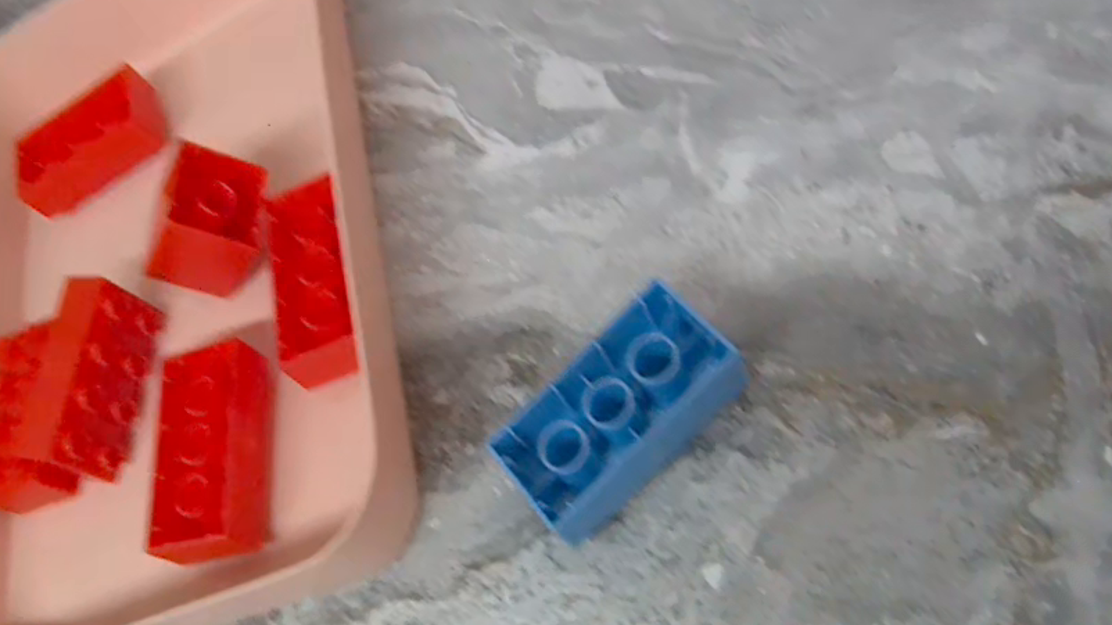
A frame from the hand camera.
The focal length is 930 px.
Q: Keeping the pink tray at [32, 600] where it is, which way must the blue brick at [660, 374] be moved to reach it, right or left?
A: Left.
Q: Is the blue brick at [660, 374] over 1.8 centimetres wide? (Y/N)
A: Y.
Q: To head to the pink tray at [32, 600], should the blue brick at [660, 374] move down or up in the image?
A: Down.
